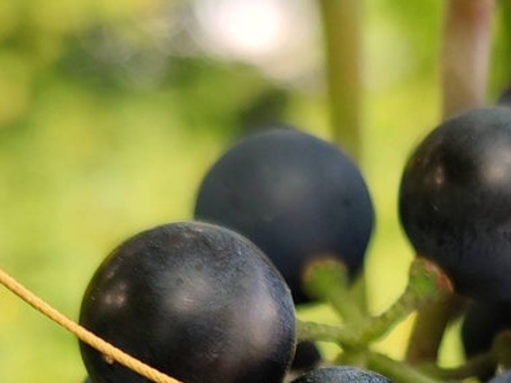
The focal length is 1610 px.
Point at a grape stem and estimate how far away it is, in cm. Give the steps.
Pixel: (354, 313)
Endpoints: (297, 320), (451, 286)
Size in the image = sqrt((451 - 297)^2 + (320 - 286)^2) = 158 px
Physical size: about 1.3 cm
Distance = focal length * physical size / size in the image = 1610 * 1.3 / 158 = 13.2 cm
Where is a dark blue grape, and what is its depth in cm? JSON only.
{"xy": [190, 324], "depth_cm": 11.3}
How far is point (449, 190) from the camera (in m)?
0.125
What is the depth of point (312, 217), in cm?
13.8
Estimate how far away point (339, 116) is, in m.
0.173
